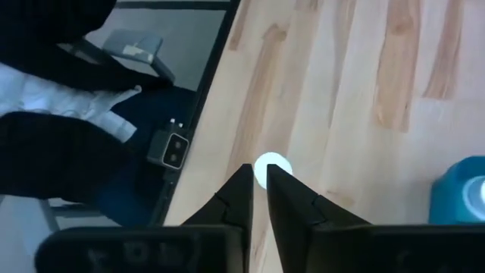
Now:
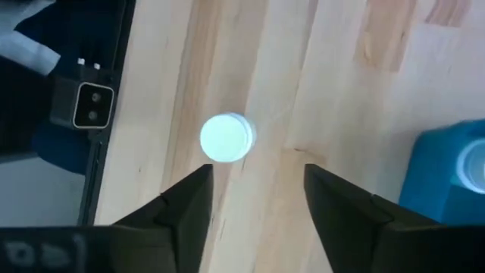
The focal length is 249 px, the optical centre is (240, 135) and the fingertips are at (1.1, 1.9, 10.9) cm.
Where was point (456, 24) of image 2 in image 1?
[448, 98]
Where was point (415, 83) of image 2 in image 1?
[423, 141]
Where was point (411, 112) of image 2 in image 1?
[424, 162]
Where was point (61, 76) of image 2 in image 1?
[159, 129]
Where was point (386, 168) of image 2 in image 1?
[409, 209]
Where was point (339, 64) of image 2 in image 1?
[358, 127]
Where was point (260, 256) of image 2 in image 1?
out of view
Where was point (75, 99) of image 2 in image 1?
[166, 144]
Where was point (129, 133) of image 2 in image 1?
[194, 176]
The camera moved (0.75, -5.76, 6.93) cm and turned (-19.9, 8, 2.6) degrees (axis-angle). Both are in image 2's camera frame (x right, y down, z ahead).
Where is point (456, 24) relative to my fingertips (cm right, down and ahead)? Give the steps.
Same point in image 1: (448, 98)
Lens distortion: small
Without the rotation = (448, 98) rotated by (19.9, -8, -2.6) degrees = (411, 1)
Shift in x = 411 - 456 = -45 px
Pixels from centre = 411 - 240 = 171 px
Depth = (focal length × move right - pixels from centre × move ahead) / shift = (249 × 0.75 - 171 × 6.93) / (-45) = (186.75 - 1185.03) / (-45) = -998.28 / (-45) = 22.2 cm
Right of the camera ≈ 19.5 cm
Down from the camera ≈ -10.0 cm
From the fingertips = (right, down, depth) - fingertips = (19.5, -10.0, 22.2) - (1.1, 1.9, 10.9) = (18.4, -11.9, 11.3) cm
Would closing now pinch that exact spot? no
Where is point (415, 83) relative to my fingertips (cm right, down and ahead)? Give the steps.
Same point in image 1: (423, 141)
Lens distortion: small
Without the rotation = (423, 141) rotated by (19.9, -8, -2.6) degrees = (381, 47)
Shift in y = 47 - 83 = -36 px
Pixels from centre = 47 - 135 = -88 px
Depth = (focal length × move down - pixels from centre × move ahead) / shift = (249 × (-5.76) - (-88) × 6.93) / (-36) = (-1434.24 - (-609.84)) / (-36) = -824.4 / (-36) = 22.9 cm
Right of the camera ≈ 16.4 cm
Down from the camera ≈ -4.8 cm
From the fingertips = (right, down, depth) - fingertips = (16.4, -4.8, 22.9) - (1.1, 1.9, 10.9) = (15.3, -6.7, 12.0) cm
Would closing now pinch that exact spot? no
